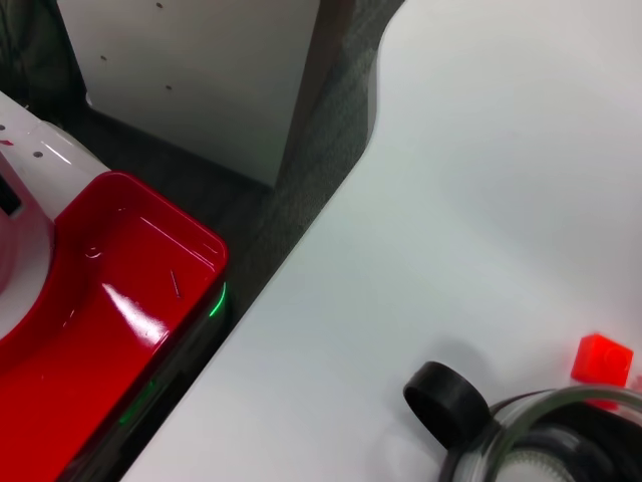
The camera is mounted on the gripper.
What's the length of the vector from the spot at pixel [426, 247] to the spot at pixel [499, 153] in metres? The real-world distance between the spot at pixel [426, 247] and the spot at pixel [499, 153] is approximately 0.051 m.
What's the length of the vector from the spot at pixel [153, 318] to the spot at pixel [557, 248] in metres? The real-world distance between the spot at pixel [153, 318] and the spot at pixel [557, 248] is approximately 0.559 m.
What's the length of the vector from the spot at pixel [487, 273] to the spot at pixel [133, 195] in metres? The real-world distance between the spot at pixel [487, 273] and the spot at pixel [133, 195] is approximately 0.554 m.
